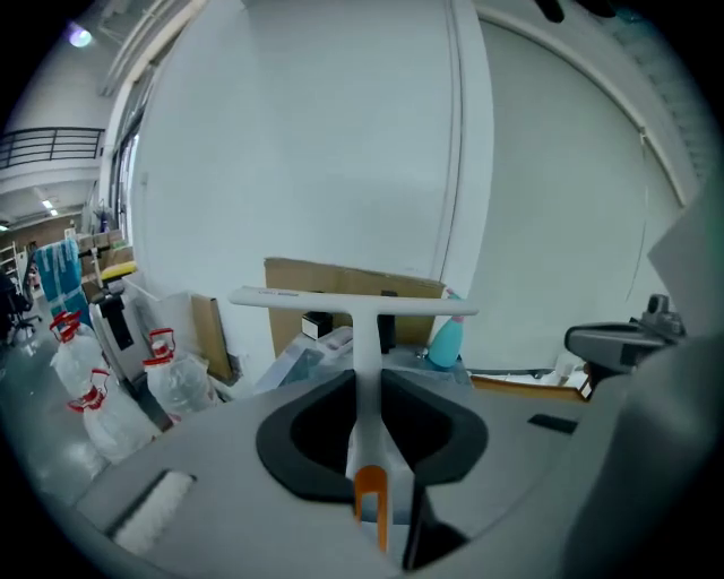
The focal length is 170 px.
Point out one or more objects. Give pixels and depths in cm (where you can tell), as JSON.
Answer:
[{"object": "handle", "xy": [364, 360], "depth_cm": 10.5}, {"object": "crossbar", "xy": [351, 299]}]

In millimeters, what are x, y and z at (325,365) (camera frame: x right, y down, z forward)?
(-109, 220, 456)

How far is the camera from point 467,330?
2.302ft

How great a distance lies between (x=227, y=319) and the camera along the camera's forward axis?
695 mm

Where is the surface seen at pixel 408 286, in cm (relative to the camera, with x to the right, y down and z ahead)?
(13.4, -0.6, 49.3)

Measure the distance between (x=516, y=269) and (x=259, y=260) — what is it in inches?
40.80

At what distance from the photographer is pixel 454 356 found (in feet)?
1.373

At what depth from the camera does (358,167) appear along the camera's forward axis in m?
0.434

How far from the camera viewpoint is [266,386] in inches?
12.14

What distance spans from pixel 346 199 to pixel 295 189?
173mm

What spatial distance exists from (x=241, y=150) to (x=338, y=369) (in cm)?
83.2

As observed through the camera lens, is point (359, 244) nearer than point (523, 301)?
Yes

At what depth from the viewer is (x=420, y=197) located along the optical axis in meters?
0.436

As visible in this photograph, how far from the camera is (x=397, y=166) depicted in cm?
41.8

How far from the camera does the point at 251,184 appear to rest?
486mm

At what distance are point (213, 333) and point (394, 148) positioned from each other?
3.593 feet

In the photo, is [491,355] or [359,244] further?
[491,355]

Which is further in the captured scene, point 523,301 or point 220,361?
point 220,361
